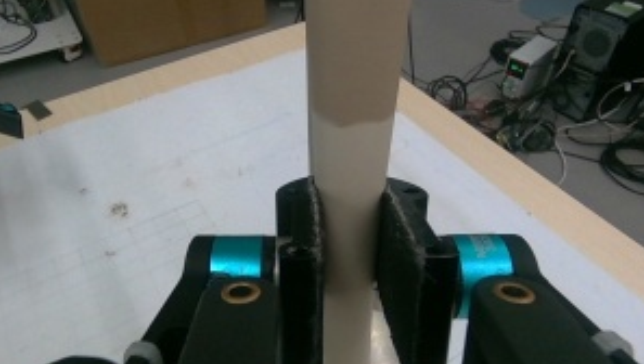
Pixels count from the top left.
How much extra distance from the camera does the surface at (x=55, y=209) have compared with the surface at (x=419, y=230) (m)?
0.378
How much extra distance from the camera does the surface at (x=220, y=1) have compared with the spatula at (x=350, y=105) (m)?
1.980
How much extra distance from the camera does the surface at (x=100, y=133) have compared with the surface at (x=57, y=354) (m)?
0.202
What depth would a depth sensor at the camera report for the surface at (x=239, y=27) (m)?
2.188
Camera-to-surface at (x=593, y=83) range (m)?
1.541
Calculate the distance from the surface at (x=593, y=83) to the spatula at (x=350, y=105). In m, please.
1.714
